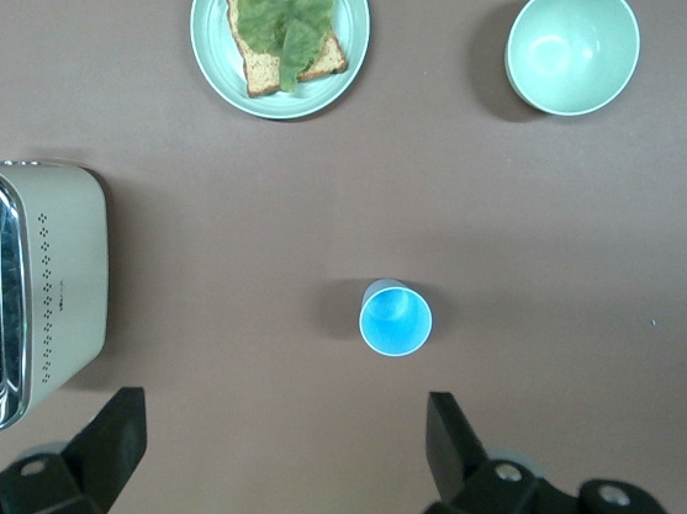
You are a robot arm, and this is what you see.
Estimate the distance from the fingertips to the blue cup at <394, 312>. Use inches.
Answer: 17.0 inches
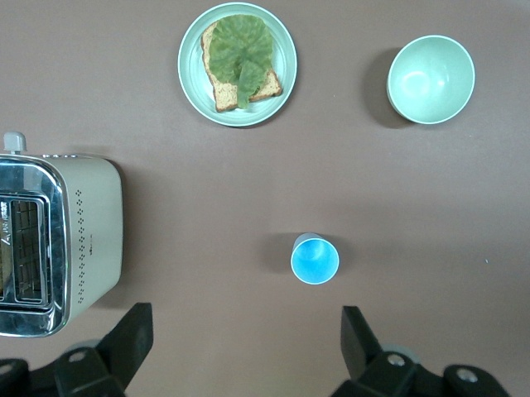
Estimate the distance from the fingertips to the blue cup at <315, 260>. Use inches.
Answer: 16.9 inches
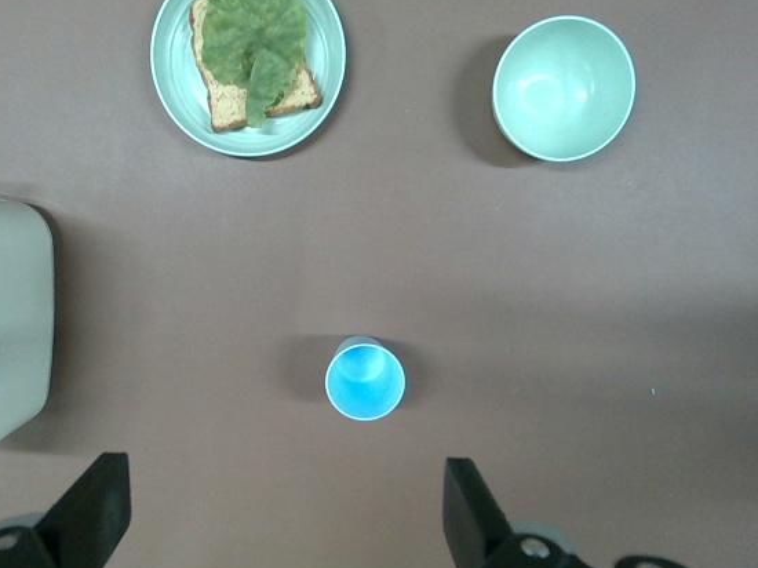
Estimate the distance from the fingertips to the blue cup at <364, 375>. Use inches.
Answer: 17.1 inches
